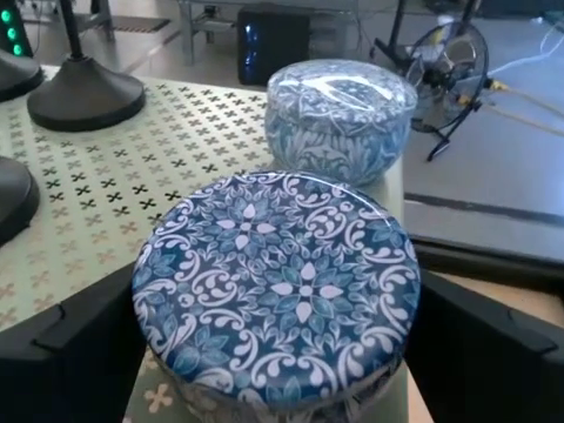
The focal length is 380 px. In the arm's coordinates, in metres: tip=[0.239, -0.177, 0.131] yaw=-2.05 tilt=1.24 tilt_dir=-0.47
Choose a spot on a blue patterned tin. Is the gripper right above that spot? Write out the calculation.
Blue patterned tin: at (274, 282)
Where the gripper would land: (275, 274)
Offset right in the picture ~ -0.003 m
Offset up in the picture ~ -0.021 m
Picture right, in the arm's axes = (cos(yaw), sin(yaw)) = (cos(-2.05), sin(-2.05)) = (-0.461, -0.887)
Picture up, in the arm's axes = (-sin(yaw), cos(yaw)) = (0.887, -0.461)
Move = offset right * picture right + offset up * picture up = -0.003 * (-0.461, -0.887) + (-0.021) * (0.887, -0.461) = (-0.017, 0.012) m
New position = tip + move = (0.239, -0.177) + (-0.017, 0.012) = (0.222, -0.165) m
Length of the move = sqrt((-0.017)**2 + 0.012**2) = 0.021 m
Lined up (within 0.02 m)? 0.021 >= 0.02, so no
